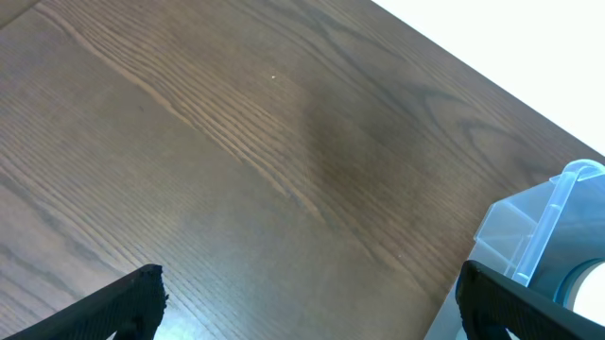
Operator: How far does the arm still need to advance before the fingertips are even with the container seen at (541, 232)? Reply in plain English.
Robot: Counting only the direction the gripper points, the container seen at (541, 232) is ahead of the jaw tips by 161mm.
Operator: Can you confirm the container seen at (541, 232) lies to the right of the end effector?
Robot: yes
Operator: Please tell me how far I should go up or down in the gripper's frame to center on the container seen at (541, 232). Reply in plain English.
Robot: The up/down move of the end effector in its own frame that lines it up with the container seen at (541, 232) is 106mm down.
